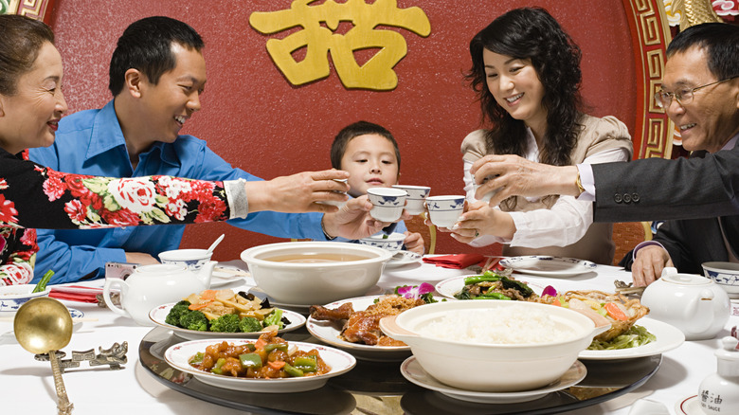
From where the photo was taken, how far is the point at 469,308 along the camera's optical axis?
104 cm

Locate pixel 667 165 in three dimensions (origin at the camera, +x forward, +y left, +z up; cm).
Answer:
(169, -83, 12)

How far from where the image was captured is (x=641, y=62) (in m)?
4.06

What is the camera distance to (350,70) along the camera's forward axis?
4.22 m

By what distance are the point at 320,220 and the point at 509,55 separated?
3.88ft

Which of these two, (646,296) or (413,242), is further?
(413,242)

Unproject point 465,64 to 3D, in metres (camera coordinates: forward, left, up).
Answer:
(4.29, -0.68, 1.01)

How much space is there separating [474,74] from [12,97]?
2156 mm

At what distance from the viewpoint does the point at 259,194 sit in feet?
5.82

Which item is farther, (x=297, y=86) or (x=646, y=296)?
(x=297, y=86)

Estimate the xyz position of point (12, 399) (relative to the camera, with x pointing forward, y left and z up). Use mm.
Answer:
(979, 578, -311)

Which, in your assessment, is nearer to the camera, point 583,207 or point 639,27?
point 583,207

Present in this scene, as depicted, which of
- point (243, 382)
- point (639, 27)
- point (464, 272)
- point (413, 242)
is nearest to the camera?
point (243, 382)

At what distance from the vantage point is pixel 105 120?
2.44 m

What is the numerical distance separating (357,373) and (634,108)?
376cm

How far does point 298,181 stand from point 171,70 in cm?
99

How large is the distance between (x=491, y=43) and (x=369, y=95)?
1.61 metres

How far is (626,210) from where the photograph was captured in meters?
1.68

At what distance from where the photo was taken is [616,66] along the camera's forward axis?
4.17 meters

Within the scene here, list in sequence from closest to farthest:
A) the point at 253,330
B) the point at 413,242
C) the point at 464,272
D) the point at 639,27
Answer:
the point at 253,330
the point at 464,272
the point at 413,242
the point at 639,27

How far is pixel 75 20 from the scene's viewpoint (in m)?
3.92

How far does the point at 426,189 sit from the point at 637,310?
711mm

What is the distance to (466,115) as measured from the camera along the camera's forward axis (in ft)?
14.2
